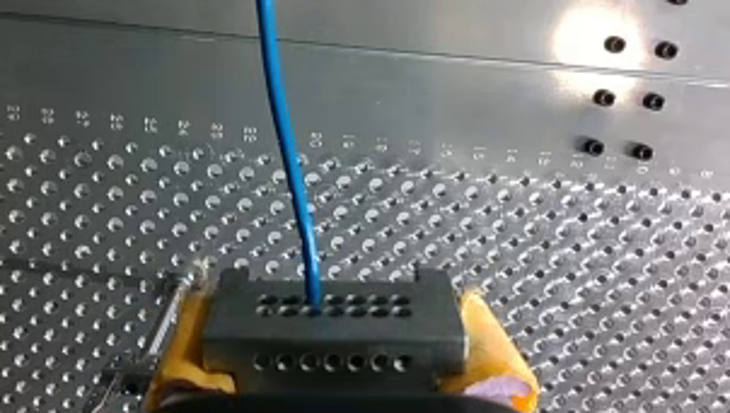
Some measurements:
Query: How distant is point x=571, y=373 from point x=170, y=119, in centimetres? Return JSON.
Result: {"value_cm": 31.0}
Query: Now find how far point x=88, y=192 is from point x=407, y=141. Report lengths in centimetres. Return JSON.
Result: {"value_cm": 19.9}
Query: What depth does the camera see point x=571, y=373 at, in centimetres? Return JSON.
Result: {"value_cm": 49.7}
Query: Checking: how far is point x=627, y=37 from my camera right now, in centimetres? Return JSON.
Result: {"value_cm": 43.3}
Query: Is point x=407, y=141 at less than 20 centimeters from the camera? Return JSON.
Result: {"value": false}
